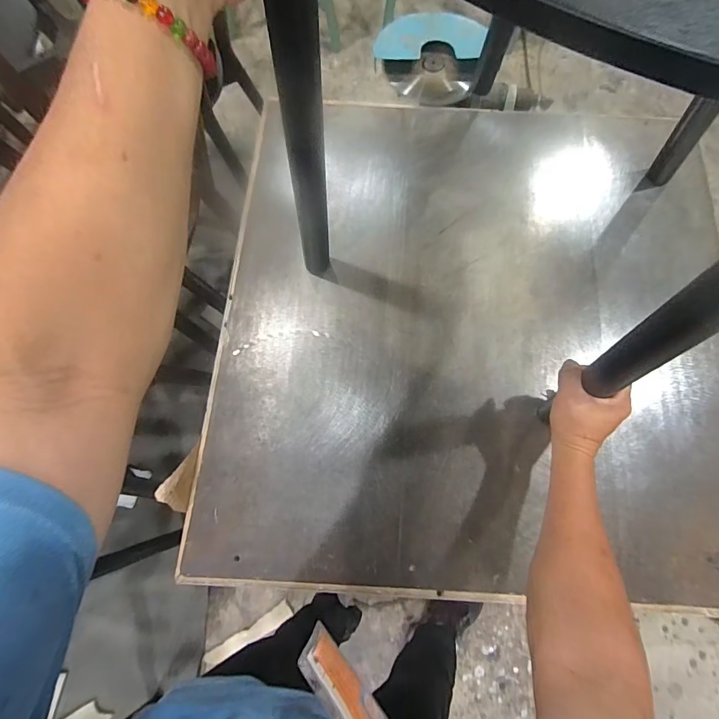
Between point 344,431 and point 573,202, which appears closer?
point 344,431

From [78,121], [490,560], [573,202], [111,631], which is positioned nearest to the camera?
[78,121]

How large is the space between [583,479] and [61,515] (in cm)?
43.8

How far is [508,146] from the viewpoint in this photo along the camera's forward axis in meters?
0.680

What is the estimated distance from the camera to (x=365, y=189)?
68.1 cm

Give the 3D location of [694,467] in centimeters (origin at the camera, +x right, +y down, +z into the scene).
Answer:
(46.7, 14.9, 52.0)

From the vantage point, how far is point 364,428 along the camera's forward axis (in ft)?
1.877

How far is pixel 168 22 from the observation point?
20.7 cm

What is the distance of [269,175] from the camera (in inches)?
25.40

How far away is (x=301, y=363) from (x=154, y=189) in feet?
1.327

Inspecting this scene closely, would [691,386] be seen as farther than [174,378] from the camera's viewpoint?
No

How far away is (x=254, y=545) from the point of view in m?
0.542

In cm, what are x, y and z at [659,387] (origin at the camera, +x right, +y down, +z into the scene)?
(44.3, 4.1, 55.1)

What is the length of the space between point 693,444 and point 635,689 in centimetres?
37.8

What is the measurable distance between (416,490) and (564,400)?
0.230 meters

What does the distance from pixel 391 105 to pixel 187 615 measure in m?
1.336

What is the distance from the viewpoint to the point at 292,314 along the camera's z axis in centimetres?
62.7

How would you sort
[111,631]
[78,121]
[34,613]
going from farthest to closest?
[111,631], [78,121], [34,613]

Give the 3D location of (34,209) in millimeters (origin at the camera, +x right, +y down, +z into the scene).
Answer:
(-147, -69, 191)

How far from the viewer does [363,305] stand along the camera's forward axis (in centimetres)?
62.0

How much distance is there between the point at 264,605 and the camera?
1.163 metres

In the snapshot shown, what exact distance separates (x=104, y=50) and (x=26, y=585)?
236 mm

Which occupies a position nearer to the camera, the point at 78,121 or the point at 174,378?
the point at 78,121
